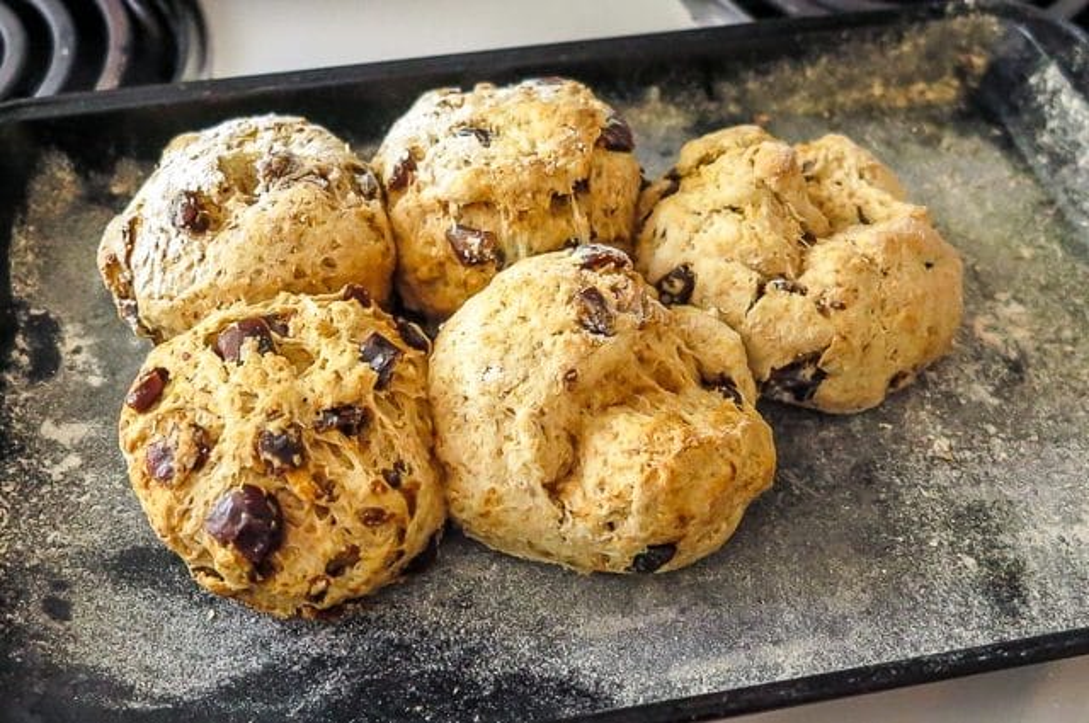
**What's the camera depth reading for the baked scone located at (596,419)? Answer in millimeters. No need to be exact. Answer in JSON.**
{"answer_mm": 444}

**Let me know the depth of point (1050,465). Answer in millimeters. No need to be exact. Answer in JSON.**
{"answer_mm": 488}

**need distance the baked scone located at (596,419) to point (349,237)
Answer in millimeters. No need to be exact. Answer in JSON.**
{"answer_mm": 84}

